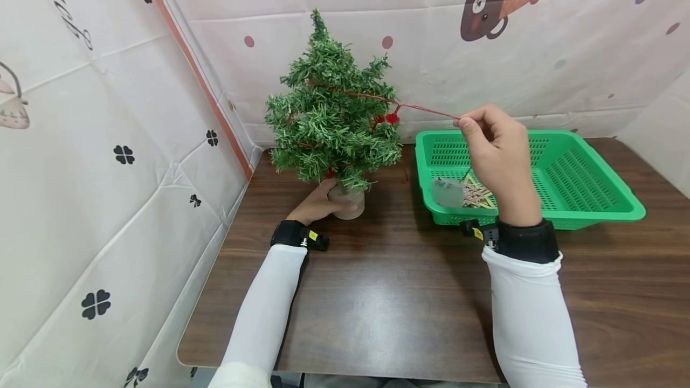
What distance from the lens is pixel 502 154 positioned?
0.28 m

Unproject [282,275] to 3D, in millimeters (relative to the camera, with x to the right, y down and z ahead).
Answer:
(-103, 154, 414)

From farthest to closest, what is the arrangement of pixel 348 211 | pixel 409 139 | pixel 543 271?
pixel 409 139 → pixel 348 211 → pixel 543 271

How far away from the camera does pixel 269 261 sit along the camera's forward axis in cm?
42.8

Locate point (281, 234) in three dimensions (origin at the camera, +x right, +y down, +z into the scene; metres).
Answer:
(-0.118, 0.089, 0.471)

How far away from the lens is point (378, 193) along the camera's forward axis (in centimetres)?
60.6

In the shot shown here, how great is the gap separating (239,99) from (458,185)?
0.51 m

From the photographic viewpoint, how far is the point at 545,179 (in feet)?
1.91

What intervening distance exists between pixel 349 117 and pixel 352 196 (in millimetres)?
199

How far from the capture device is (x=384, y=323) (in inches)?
16.11

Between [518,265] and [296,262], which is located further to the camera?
[296,262]

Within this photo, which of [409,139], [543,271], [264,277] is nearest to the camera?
[543,271]

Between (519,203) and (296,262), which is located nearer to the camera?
(519,203)

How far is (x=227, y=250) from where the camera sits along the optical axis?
52.8 cm

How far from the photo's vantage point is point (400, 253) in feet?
1.63

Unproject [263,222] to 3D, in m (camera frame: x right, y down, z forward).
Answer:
(-0.184, 0.077, 0.566)

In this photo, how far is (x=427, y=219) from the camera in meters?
0.54

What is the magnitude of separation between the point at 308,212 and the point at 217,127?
0.29 meters

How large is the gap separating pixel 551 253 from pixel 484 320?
189 millimetres

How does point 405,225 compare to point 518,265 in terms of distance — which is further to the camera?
point 405,225

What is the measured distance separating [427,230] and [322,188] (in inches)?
9.71

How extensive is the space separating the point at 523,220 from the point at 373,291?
0.27 m

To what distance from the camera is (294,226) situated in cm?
48.6
